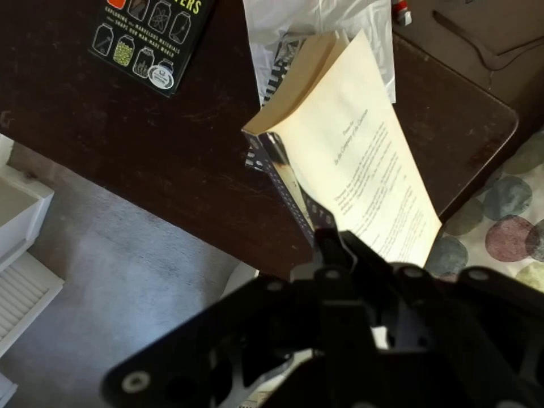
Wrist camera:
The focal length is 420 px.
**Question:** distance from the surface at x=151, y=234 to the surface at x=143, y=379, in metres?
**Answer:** 1.91

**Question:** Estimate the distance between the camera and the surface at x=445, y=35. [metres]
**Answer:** 1.32

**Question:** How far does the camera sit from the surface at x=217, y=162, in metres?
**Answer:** 0.73

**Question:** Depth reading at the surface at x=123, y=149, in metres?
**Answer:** 0.75

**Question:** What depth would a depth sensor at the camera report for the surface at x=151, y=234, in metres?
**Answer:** 1.92

